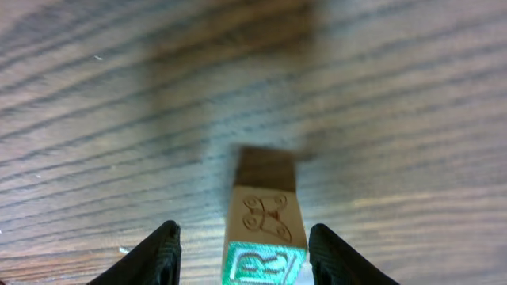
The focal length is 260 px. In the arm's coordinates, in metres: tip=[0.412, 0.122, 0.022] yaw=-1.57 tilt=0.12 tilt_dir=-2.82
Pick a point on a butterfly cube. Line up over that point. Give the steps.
Butterfly cube: at (264, 254)
Going straight down, the gripper lands at: (250, 234)
Error right in the picture ≈ 0.006 m
Error up in the picture ≈ -0.005 m
Picture right, in the arm's axes = (cos(yaw), sin(yaw)) = (cos(-1.57), sin(-1.57)) = (0.001, -1.000)
Picture up, in the arm's axes = (-sin(yaw), cos(yaw)) = (1.000, 0.001)
Move = error right · picture right + error up · picture up = 0.006 · (0.001, -1.000) + (-0.005) · (1.000, 0.001) = (-0.005, -0.006) m
New position = tip + move = (0.412, 0.122) + (-0.005, -0.006) = (0.407, 0.116) m
Distance to move = √((-0.005)² + (-0.006)²) = 0.008 m
Lined up before moving (within 0.02 m)? 0.008 < 0.02, so yes
